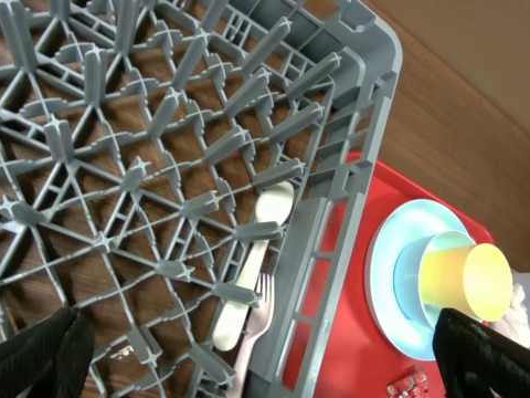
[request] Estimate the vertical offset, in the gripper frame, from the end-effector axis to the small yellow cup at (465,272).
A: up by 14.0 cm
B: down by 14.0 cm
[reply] B
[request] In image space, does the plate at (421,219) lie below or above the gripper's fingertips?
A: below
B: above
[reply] B
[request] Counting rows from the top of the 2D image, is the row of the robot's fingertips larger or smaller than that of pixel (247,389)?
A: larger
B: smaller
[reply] B
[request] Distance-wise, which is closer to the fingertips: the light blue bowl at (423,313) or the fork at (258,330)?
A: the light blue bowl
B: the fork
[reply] B
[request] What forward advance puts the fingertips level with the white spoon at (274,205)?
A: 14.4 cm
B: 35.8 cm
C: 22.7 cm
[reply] C
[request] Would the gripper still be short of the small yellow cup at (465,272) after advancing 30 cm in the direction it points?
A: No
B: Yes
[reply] A
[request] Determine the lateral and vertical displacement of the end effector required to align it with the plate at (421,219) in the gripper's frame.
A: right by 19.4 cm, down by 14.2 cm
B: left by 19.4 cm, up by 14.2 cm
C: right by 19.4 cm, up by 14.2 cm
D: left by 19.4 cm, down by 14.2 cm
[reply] A
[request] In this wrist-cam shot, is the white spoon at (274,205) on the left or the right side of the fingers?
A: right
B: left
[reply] A
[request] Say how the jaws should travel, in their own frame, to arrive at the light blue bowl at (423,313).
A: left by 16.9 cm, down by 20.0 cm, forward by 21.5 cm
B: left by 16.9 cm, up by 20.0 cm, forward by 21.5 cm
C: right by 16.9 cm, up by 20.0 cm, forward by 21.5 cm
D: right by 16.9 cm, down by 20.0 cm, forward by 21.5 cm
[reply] D
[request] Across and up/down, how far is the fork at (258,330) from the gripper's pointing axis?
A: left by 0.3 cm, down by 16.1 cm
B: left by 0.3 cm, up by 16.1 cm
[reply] A
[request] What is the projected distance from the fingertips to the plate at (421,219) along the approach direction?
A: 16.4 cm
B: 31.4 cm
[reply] B
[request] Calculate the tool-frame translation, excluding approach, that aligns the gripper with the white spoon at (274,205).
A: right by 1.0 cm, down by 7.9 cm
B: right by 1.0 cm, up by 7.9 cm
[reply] A
